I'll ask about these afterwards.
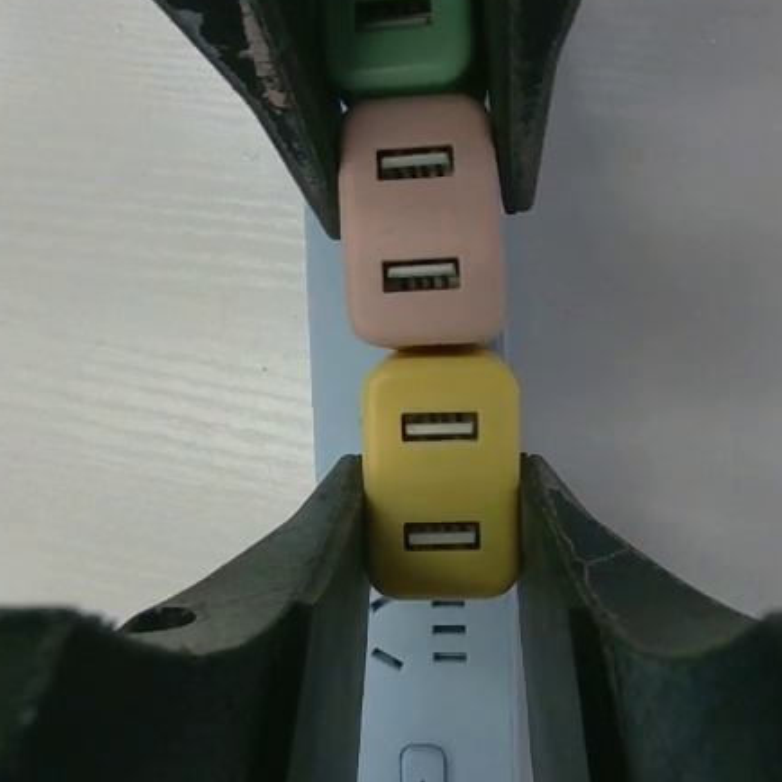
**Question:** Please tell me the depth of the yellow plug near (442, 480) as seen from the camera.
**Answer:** 12.5 cm

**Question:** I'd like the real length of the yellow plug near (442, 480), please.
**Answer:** 4.0 cm

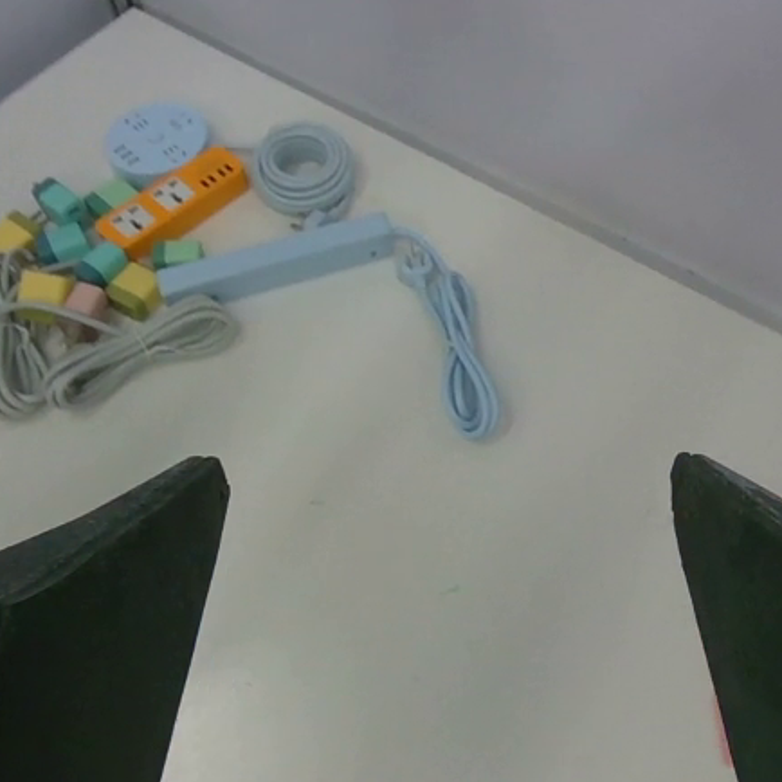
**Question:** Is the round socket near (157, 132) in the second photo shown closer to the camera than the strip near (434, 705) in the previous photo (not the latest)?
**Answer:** nope

